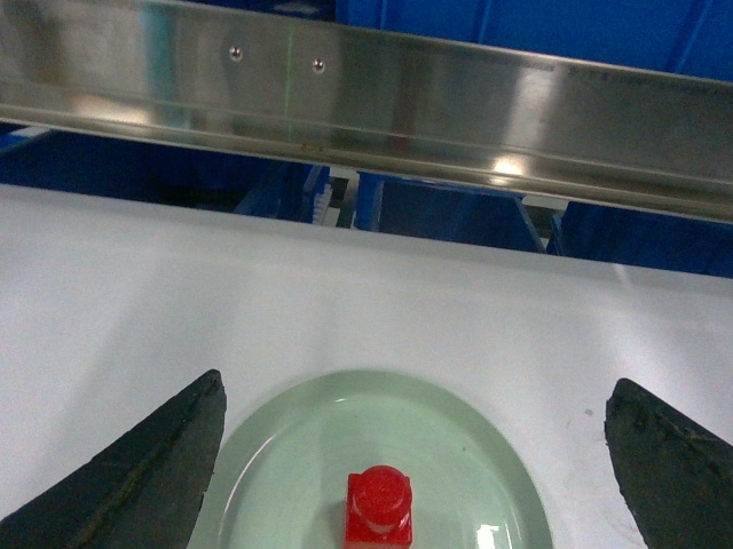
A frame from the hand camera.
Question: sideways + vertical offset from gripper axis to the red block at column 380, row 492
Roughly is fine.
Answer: To center the red block at column 380, row 492 on the tool axis, the gripper moves 1 centimeter left and 12 centimeters down.

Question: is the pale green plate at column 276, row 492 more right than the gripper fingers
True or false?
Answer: False.

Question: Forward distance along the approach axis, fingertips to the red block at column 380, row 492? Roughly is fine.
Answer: Around 6 centimeters forward.

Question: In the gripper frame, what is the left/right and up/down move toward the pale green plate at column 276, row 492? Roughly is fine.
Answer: Move the gripper 6 centimeters left and 16 centimeters down.

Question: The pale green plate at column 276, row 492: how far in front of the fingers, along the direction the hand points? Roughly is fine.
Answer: Approx. 8 centimeters.

